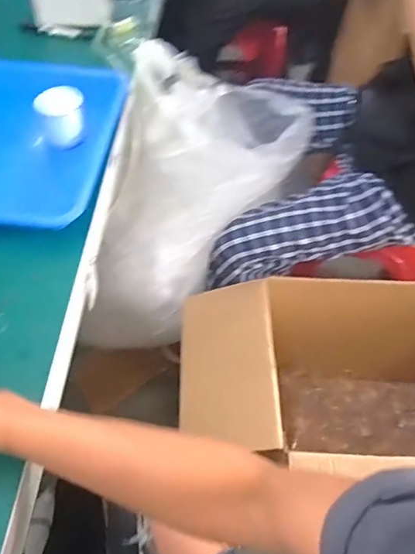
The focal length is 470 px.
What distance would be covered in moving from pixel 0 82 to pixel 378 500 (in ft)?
2.40

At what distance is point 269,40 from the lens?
173.9 cm

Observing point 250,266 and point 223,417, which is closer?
point 223,417

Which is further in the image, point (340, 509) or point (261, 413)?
point (261, 413)

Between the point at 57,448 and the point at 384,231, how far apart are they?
0.73 metres

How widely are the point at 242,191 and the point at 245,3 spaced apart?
1032 millimetres

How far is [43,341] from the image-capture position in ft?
1.51

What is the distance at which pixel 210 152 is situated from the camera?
0.89 meters

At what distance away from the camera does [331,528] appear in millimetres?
279

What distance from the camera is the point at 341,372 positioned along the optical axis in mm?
1233

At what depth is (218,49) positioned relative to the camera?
5.912ft

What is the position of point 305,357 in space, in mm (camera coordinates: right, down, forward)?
(247, 206, 1223)

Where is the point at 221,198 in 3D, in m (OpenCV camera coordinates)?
(0.024, -0.149, 0.923)

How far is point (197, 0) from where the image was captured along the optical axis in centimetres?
168.2

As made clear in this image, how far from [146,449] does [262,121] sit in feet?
2.90

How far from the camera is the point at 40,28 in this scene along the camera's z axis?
844 mm

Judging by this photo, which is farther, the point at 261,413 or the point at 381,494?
the point at 261,413

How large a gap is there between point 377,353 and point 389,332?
74 mm

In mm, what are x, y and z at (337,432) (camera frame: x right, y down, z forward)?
(304, 369, 1132)

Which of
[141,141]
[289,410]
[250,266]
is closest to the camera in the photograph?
[141,141]

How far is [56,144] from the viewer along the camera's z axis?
2.122ft

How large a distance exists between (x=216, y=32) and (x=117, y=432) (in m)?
1.71

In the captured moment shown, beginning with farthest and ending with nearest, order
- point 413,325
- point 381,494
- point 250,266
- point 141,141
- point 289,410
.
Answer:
point 289,410, point 413,325, point 250,266, point 141,141, point 381,494
